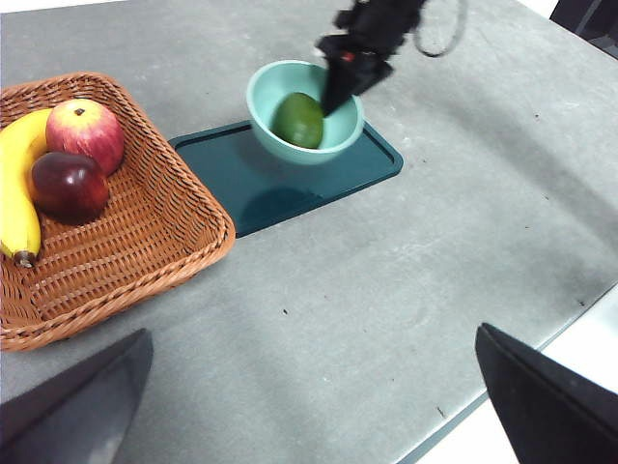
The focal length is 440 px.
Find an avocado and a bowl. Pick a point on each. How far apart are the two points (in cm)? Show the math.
Avocado: pixel (298, 119), depth ≈ 47.7 cm
Bowl: pixel (267, 84), depth ≈ 48.5 cm
Gap in the image plane ≈ 5.3 cm
Depth gap = 48.5 - 47.7 = 0.8 cm
Straight-line distance = √(gap in the image plane² + depth gap²) = √(5.3² + 0.8²) = 5.4 cm
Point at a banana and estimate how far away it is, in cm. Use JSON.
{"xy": [16, 203], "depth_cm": 37.6}
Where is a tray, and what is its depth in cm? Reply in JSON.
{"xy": [266, 185], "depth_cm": 50.5}
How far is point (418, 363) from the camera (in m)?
0.397
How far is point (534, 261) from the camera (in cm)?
50.3
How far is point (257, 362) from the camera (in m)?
0.373
